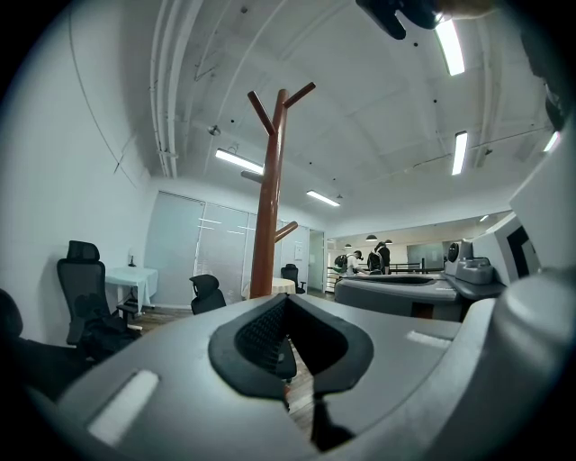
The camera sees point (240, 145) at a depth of 267.1 cm.
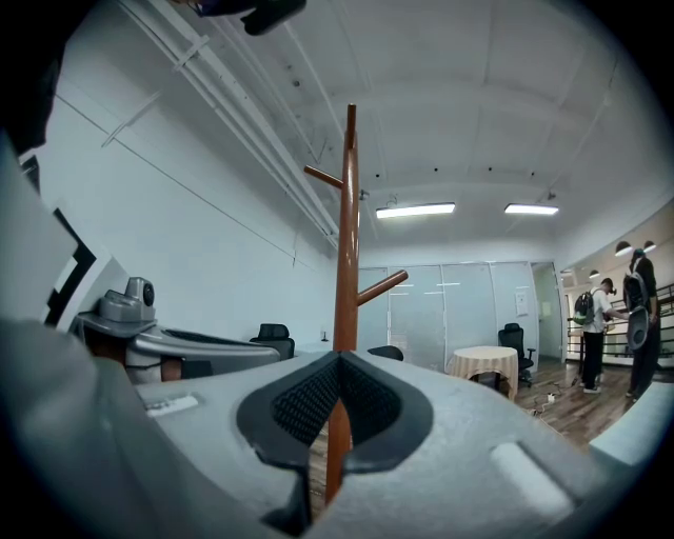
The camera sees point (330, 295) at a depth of 357.6 cm.
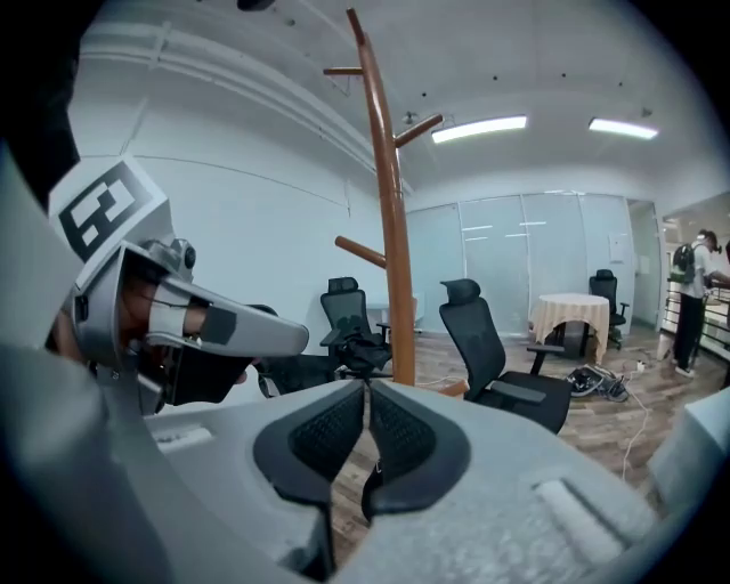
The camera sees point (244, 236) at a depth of 120.7 cm.
